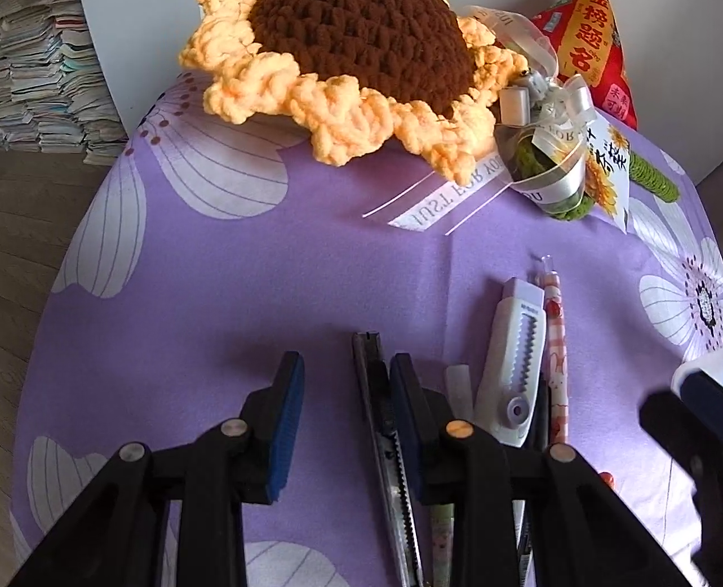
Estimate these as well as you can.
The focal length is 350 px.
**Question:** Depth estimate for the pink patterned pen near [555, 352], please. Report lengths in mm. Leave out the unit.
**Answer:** 147

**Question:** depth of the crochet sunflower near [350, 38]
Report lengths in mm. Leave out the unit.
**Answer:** 122

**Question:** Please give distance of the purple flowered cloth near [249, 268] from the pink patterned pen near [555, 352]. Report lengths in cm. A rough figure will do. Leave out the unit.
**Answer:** 15

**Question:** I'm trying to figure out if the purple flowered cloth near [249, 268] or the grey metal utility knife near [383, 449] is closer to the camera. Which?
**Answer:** grey metal utility knife

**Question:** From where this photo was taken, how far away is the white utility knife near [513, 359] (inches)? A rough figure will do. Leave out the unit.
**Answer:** 5

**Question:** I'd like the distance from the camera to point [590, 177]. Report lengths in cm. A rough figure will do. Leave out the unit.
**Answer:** 17

